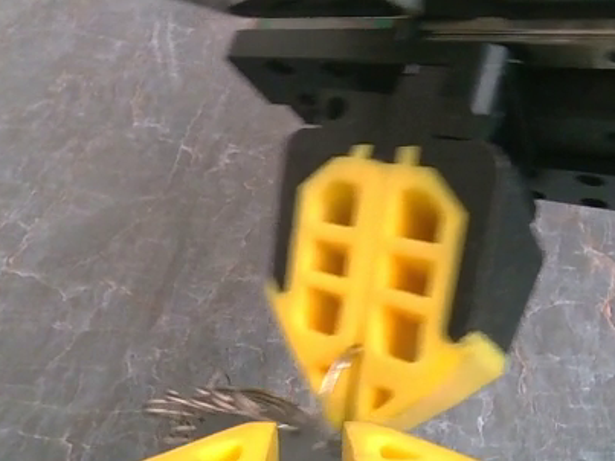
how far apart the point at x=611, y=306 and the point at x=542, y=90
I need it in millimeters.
Somewhere around 244mm.
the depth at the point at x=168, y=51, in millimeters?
The point at x=168, y=51 sits about 500mm away.
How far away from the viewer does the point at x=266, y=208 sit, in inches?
14.7in or so.
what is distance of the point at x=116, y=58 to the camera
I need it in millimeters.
About 486mm from the camera.
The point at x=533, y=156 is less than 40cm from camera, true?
yes
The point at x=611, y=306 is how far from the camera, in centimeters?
It's about 33.6cm away.
